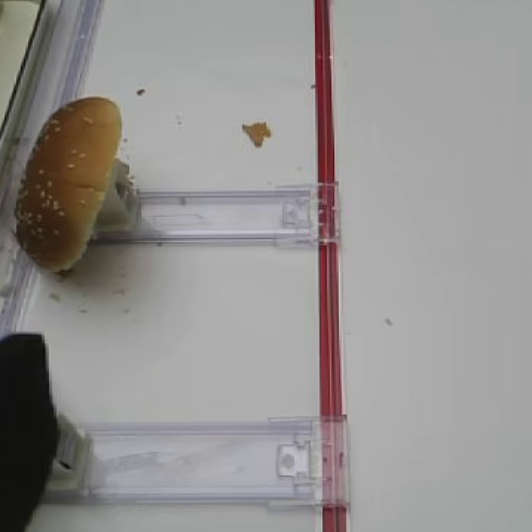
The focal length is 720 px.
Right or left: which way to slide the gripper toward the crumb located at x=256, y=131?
Left, as far as I can tell.
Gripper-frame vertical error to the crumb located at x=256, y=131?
It's 56 millimetres down in the gripper's frame.
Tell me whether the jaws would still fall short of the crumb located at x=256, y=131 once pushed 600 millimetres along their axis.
no
